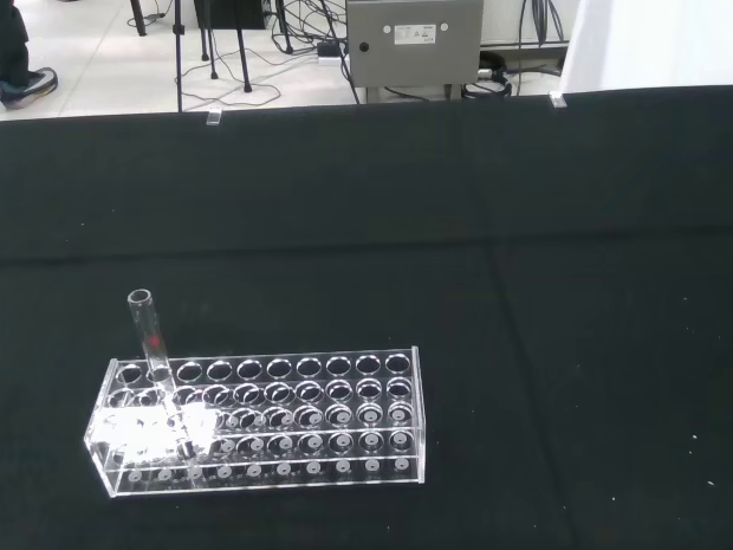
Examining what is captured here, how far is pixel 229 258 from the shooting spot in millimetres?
798

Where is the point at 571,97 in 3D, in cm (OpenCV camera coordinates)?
(30.0, -26.0, 106.0)

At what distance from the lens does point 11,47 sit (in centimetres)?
249.3

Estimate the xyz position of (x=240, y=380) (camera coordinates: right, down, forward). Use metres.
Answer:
(-0.100, 0.084, 0.574)

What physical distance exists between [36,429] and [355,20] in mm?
1876

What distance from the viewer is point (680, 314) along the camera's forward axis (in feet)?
2.334

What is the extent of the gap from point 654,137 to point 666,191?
0.126m

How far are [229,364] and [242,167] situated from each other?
0.424 m

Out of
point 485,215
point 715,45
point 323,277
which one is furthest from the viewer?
point 715,45

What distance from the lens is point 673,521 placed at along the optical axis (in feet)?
1.787

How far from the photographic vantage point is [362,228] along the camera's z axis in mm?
832

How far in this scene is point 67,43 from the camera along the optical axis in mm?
3080

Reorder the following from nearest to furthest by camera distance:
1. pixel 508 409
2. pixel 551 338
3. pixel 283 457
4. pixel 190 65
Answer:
1. pixel 283 457
2. pixel 508 409
3. pixel 551 338
4. pixel 190 65

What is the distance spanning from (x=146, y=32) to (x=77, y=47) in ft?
0.954

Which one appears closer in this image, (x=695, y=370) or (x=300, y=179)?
(x=695, y=370)

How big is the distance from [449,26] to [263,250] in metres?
1.707

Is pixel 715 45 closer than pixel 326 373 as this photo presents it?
No

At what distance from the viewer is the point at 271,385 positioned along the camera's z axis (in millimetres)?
569

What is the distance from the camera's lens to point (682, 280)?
0.749 meters

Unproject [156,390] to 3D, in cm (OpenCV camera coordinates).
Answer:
(-16.5, 9.1, 57.2)

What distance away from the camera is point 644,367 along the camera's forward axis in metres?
0.661

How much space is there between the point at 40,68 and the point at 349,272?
2.617m

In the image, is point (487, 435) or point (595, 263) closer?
point (487, 435)
